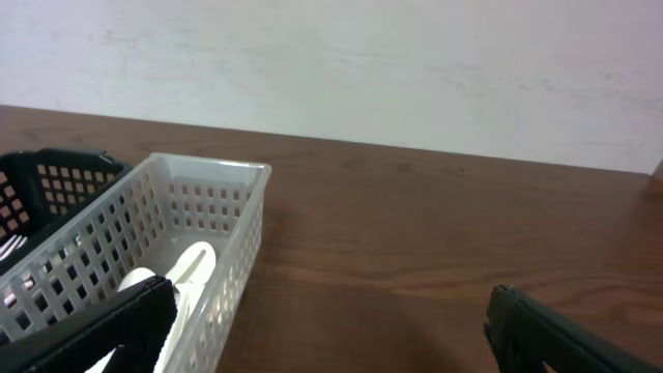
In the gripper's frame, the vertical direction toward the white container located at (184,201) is down.
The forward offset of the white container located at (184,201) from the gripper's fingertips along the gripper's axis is 23.7 cm.
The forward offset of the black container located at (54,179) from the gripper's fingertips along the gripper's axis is 22.7 cm.
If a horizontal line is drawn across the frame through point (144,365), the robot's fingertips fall above it.
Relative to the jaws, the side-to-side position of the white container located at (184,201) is 15.1 cm to the left.
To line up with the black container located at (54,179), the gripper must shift left.
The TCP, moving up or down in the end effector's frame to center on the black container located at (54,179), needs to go 6.0 cm down.
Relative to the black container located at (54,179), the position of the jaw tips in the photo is lower.
